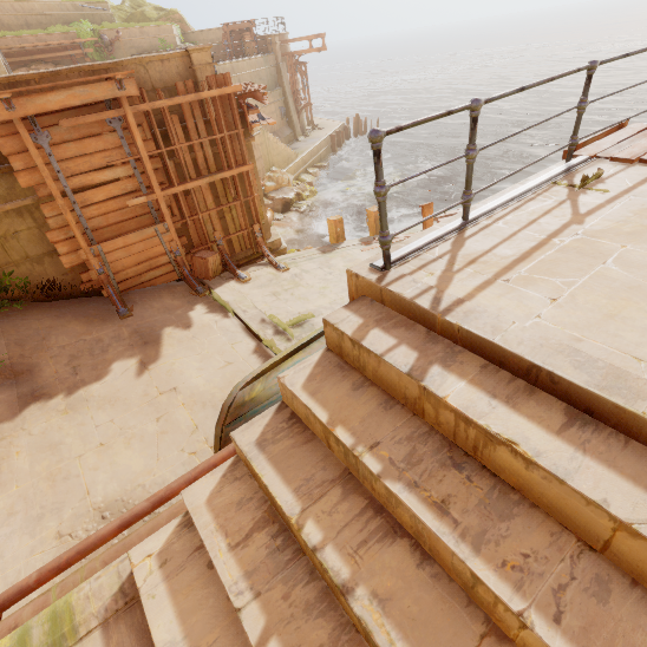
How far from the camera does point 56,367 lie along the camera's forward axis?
23.9 feet

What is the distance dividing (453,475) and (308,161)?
2795 cm

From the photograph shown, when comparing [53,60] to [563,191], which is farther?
[53,60]

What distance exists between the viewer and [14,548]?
15.5 ft

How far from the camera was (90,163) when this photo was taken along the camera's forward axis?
828 centimetres

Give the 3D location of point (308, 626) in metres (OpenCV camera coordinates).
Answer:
(-0.08, 1.59, 2.02)

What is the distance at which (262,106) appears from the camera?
83.2ft

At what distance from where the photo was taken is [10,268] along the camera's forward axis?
8.32 meters

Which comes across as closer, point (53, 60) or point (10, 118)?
point (10, 118)

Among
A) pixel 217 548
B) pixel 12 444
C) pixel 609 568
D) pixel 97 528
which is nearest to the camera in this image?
pixel 609 568

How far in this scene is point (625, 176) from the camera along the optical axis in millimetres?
3914

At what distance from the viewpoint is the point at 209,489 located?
270cm

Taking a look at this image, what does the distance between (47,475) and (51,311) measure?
15.0 feet

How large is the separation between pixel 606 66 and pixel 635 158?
75289 mm

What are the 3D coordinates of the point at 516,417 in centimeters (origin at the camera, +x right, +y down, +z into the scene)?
(99, 48, 196)

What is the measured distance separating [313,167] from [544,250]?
89.5ft

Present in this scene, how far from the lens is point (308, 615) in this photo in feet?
6.73

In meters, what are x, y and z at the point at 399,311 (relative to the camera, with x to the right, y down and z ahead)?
(0.55, -0.09, 2.76)

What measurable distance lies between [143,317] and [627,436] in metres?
8.90

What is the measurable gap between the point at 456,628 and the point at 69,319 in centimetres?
935

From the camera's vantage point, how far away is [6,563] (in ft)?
15.0

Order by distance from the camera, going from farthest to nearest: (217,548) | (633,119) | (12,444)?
(633,119) → (12,444) → (217,548)

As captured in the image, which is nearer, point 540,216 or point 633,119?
point 540,216
